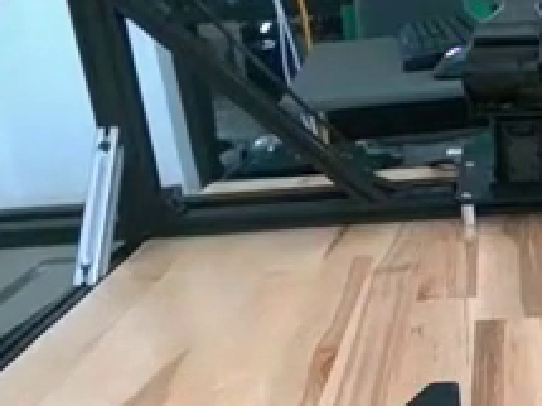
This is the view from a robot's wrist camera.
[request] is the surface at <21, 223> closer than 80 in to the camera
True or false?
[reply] True.
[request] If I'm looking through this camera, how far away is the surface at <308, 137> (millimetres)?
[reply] Depth: 785 mm.
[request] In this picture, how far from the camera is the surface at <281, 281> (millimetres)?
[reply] About 675 mm from the camera.
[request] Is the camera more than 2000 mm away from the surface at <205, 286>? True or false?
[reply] False.
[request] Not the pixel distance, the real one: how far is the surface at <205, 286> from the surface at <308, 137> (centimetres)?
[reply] The distance is about 18.2 cm.
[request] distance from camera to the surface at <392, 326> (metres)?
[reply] That's 0.551 m.
